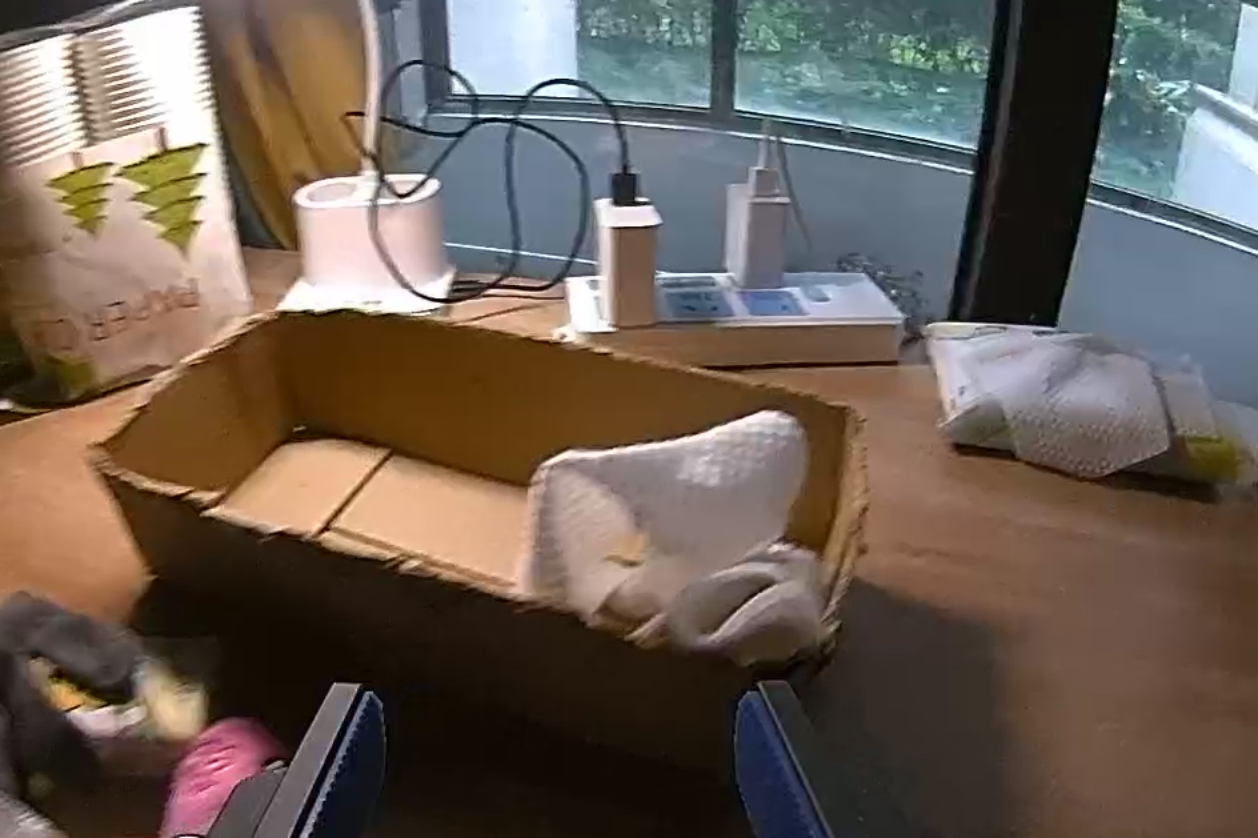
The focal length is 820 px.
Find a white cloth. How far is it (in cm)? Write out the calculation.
Position in the image: (662, 541)
Opposite edges: (519, 569), (781, 535)
Size in the image = √((781 − 519)² + (569 − 535)²) = 264 px
Physical size ≈ 6.9 cm
Depth = focal length × physical size / size in the image = 820 × 6.9 / 264 = 21.4 cm
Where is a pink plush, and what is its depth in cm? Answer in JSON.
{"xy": [225, 752], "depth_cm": 21.5}
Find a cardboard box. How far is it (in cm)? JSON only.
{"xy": [337, 469], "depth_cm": 36.0}
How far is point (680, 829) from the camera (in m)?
0.225
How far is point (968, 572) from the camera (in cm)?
30.4
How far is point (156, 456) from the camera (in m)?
0.303
